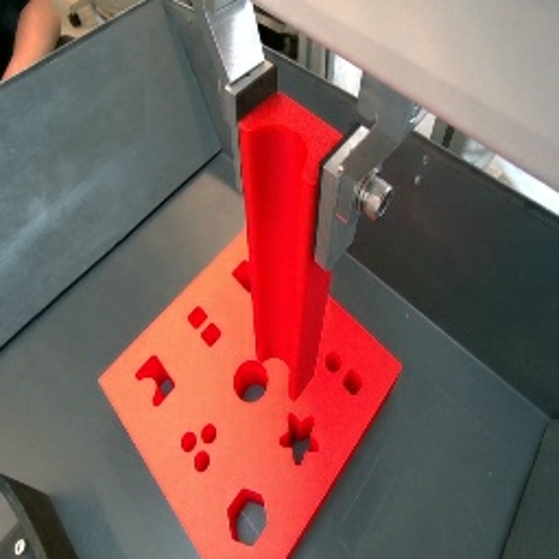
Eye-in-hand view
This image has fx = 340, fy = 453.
i need the depth for the surface at column 31, row 260
1: 0.229 meters
2: 0.450 meters

2

Which has the larger distance to the camera, the surface at column 413, row 474 or the surface at column 51, row 274?
1: the surface at column 51, row 274
2: the surface at column 413, row 474

1

Work out how far the surface at column 215, row 335 is from the camera's viewpoint.
1: 0.671 meters
2: 0.394 meters
3: 0.232 meters
4: 1.143 meters

2

I need the actual distance from the surface at column 31, row 180 to the surface at column 413, row 474, not the on-screen one.
1: 1.156 meters
2: 0.544 meters

2

how far away is the surface at column 171, row 147 from the camera in this shot
1: 0.275 meters
2: 1.084 meters
3: 0.138 meters
4: 0.546 meters

4

